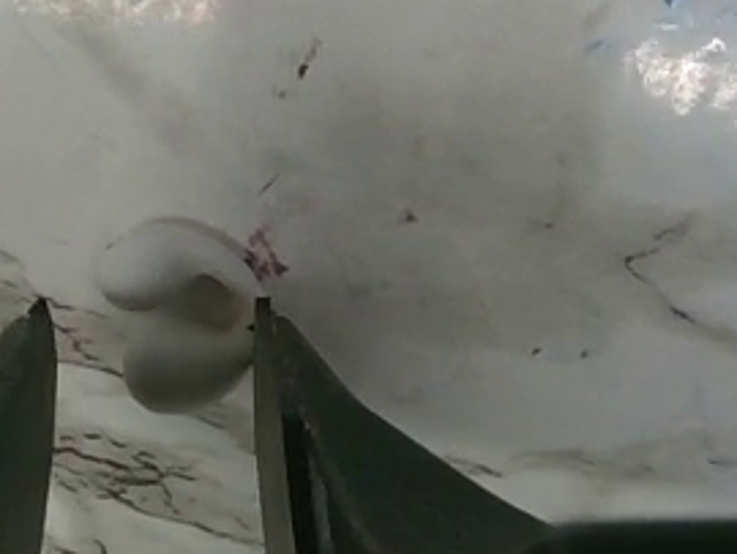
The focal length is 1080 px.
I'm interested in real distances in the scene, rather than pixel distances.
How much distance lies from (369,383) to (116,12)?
0.066 metres

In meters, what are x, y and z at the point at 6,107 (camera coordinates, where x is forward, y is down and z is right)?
(0.148, -0.024, -0.052)

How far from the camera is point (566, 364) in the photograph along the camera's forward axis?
15.8 centimetres

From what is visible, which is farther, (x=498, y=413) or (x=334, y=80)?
(x=498, y=413)

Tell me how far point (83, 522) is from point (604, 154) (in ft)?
0.353

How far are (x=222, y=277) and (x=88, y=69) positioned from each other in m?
0.036

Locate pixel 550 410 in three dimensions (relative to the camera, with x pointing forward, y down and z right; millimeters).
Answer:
(162, 19, 26)

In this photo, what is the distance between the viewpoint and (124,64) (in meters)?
0.143

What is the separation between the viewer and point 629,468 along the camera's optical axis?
0.166 m

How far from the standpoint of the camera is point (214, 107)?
5.71 inches

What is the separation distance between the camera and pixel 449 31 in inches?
5.39

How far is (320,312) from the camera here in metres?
0.159

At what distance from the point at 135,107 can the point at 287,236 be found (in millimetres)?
28

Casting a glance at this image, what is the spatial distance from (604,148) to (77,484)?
102 millimetres

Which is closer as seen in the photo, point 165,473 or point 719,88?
point 719,88

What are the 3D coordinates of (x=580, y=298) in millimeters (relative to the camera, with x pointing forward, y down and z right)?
(153, 3, 28)

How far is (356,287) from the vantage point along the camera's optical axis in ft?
0.512

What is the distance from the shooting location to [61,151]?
0.151 metres

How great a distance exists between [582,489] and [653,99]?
2.41 inches

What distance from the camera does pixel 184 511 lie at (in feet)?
0.593
